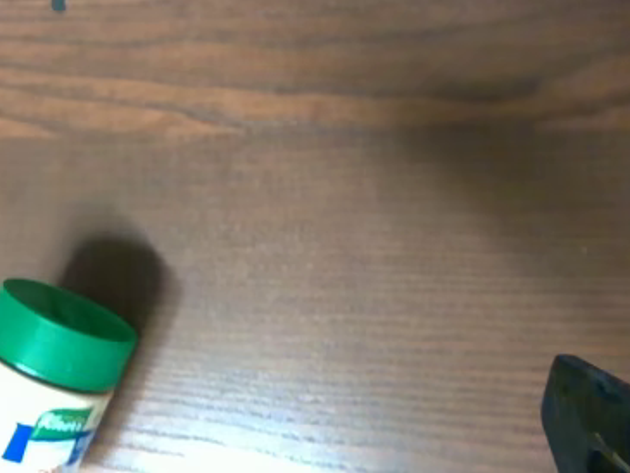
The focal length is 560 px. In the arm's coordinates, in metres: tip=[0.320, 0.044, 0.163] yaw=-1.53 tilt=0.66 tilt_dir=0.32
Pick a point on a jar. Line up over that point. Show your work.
Jar: pixel (45, 384)
Where the gripper would land: (331, 356)
Error right in the picture: about -0.110 m
Error up in the picture: about -0.010 m
Picture right, in the arm's axes = (cos(yaw), sin(yaw)) = (cos(-1.53), sin(-1.53)) = (0.041, -0.999)
Picture up, in the arm's axes = (-sin(yaw), cos(yaw)) = (0.999, 0.041)
Move = error right * picture right + error up * picture up = -0.110 * (0.041, -0.999) + (-0.010) * (0.999, 0.041) = (-0.015, 0.109) m
Target = tip + move = (0.320, 0.044) + (-0.015, 0.109) = (0.305, 0.153) m
Distance to move = sqrt((-0.015)^2 + 0.109^2) = 0.110 m
Lined up before the move (within 0.02 m)? 0.110 >= 0.02, so no
